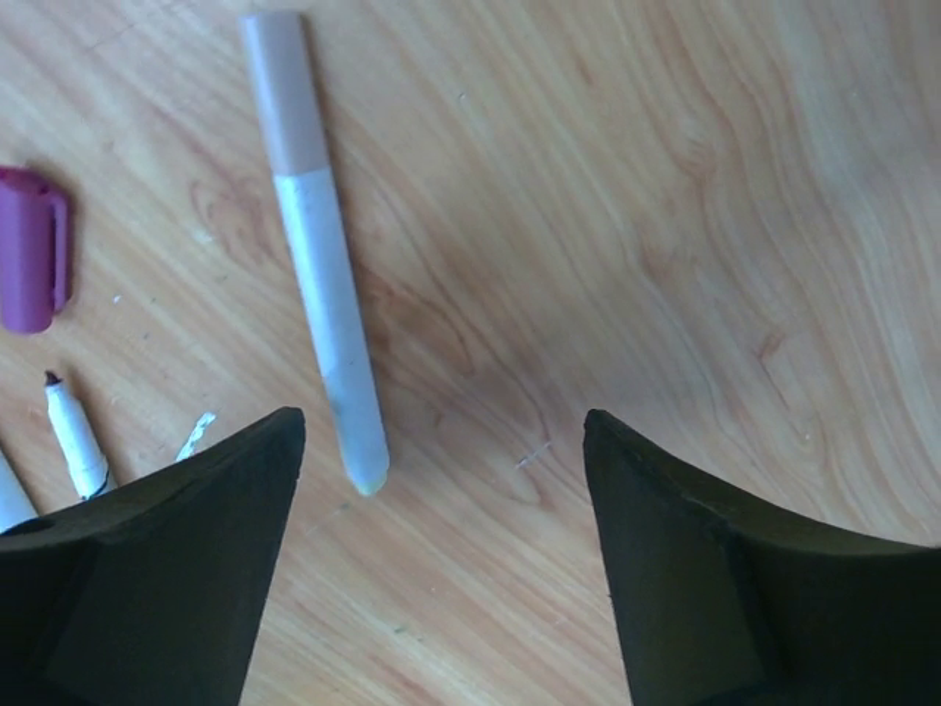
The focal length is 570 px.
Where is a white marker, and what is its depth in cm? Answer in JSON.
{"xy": [272, 36], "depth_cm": 11.0}
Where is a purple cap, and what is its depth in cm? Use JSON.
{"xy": [34, 205], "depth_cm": 13.0}
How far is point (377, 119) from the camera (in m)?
0.124
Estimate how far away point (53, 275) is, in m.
0.143
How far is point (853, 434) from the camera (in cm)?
15.9
